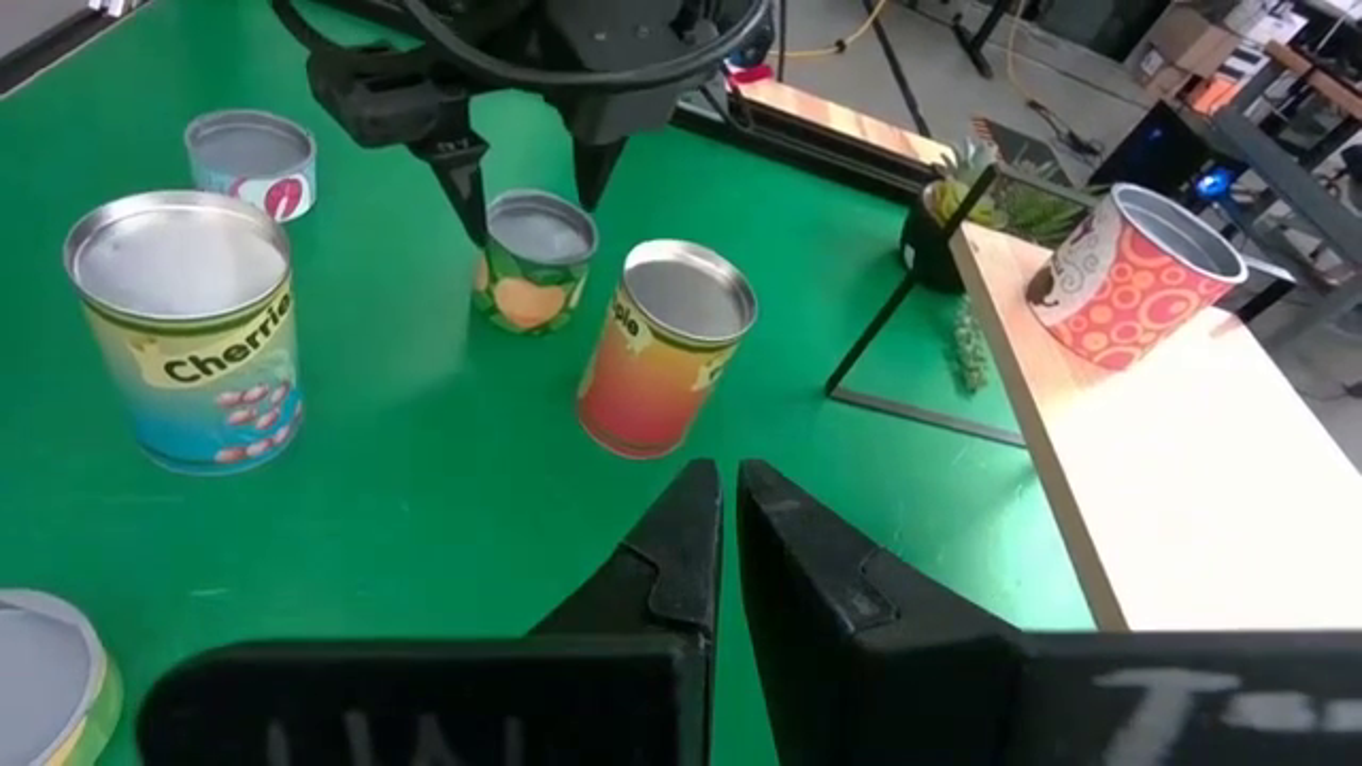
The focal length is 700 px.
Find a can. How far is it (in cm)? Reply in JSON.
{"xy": [177, 254], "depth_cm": 24.5}
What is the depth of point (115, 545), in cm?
26.3
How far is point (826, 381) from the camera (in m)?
0.468
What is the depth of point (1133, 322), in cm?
30.2
